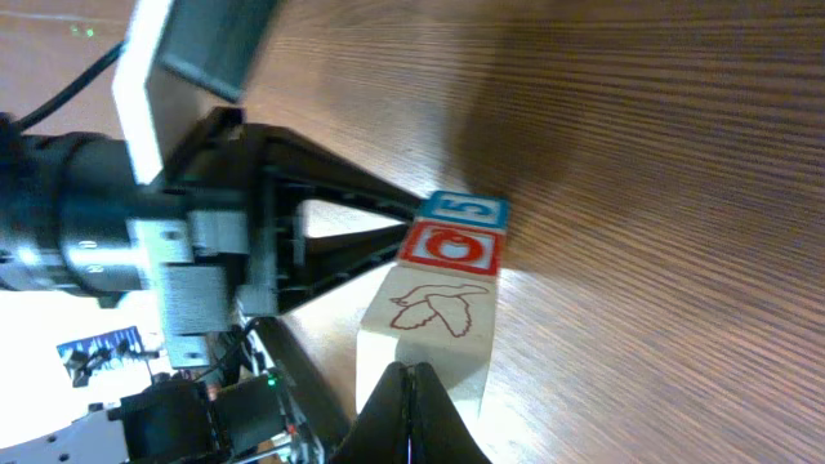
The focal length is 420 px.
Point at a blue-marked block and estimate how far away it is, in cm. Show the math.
Location: (473, 210)
Edges: (426, 203), (507, 215)
Span in the image = √((507 - 426)² + (215 - 203)²) = 82 px
Actual span ≈ 3.1 cm
Depth = focal length × actual span / span in the image = 420 × 3.1 / 82 = 15.9 cm
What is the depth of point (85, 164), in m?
0.139
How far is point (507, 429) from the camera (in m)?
0.192
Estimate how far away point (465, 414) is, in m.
0.096
